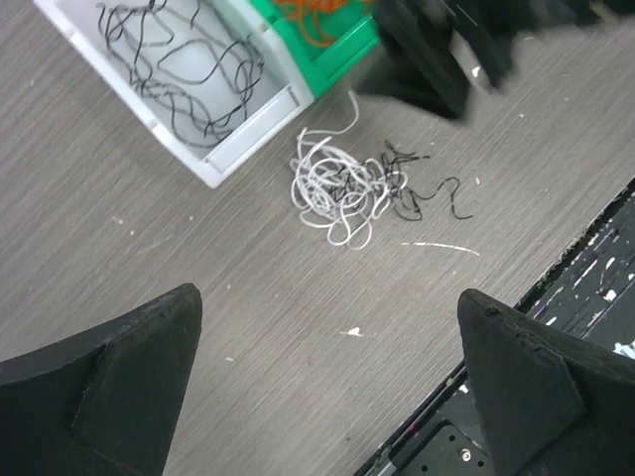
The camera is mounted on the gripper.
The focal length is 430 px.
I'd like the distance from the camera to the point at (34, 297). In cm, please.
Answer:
Approximately 40.4 centimeters
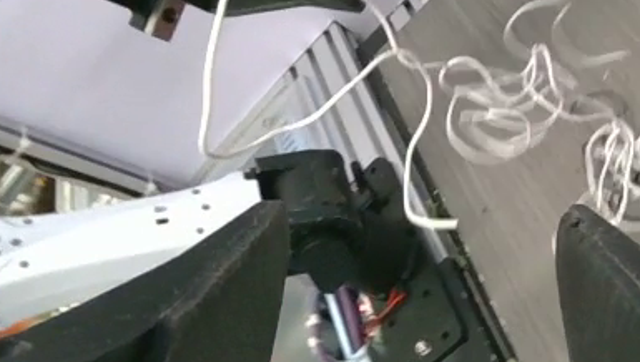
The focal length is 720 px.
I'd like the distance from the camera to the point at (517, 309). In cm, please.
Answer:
Approximately 50.8 centimeters
